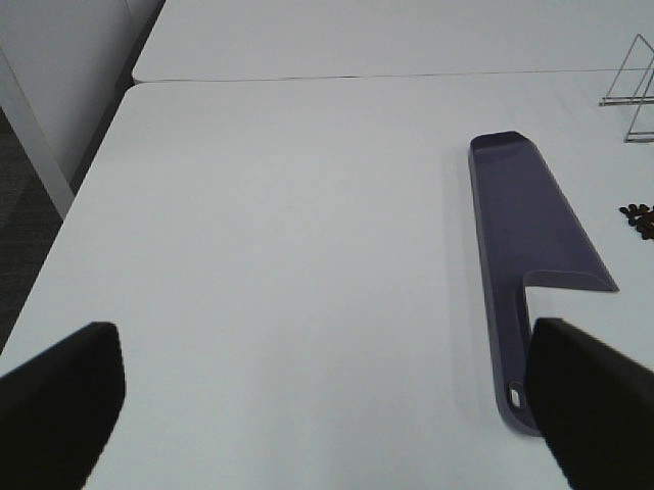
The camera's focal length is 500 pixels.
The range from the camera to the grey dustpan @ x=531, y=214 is 493 millimetres.
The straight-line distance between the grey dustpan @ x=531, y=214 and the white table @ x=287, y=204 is 240 millimetres.
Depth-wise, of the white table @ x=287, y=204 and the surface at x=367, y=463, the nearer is the surface at x=367, y=463.
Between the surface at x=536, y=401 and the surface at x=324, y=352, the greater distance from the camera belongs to the surface at x=324, y=352.
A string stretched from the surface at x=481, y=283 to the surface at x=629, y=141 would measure 275 millimetres.
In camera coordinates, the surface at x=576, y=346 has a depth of 102 millimetres.
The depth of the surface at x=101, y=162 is 559 millimetres.
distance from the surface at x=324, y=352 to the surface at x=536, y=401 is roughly 295 millimetres
